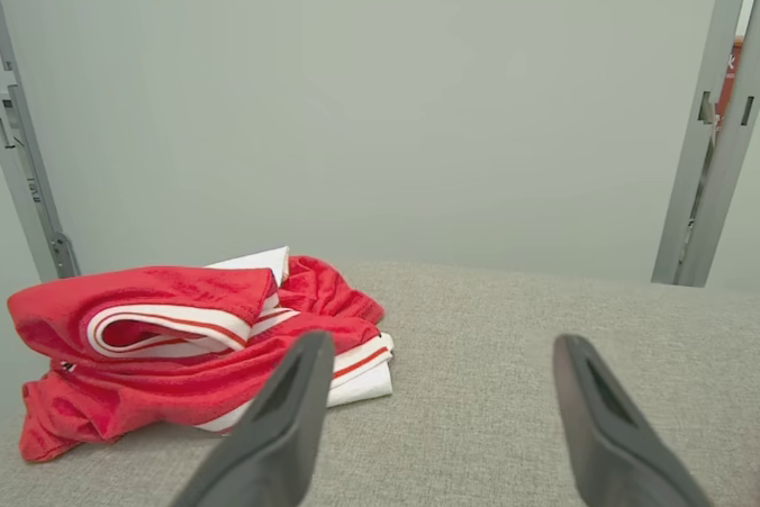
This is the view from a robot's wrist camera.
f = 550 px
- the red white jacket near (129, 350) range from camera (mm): 289
